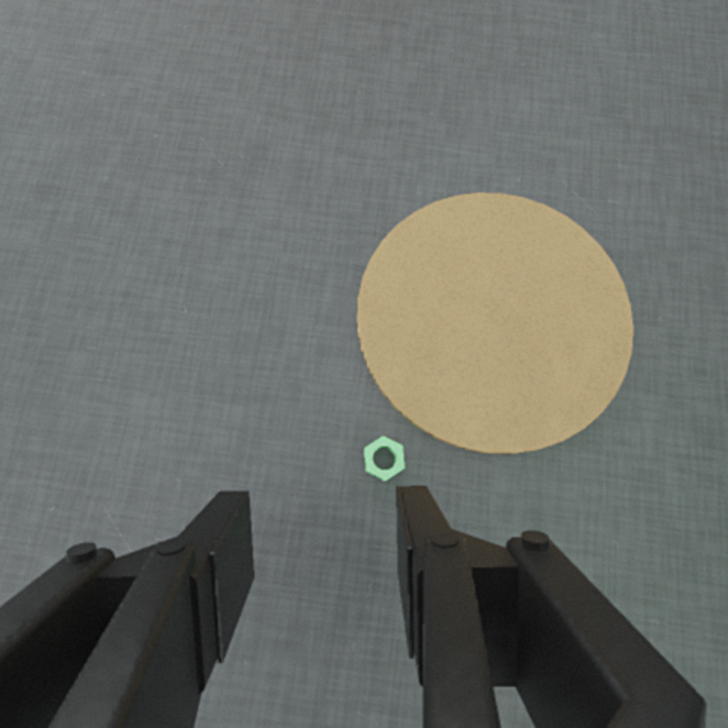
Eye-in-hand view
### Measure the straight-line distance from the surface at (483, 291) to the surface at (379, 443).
69 mm

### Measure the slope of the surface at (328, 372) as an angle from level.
0°

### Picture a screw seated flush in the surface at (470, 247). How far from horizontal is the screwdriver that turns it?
90°

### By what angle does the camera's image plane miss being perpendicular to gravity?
15°

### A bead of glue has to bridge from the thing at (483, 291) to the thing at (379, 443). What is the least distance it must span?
9 mm

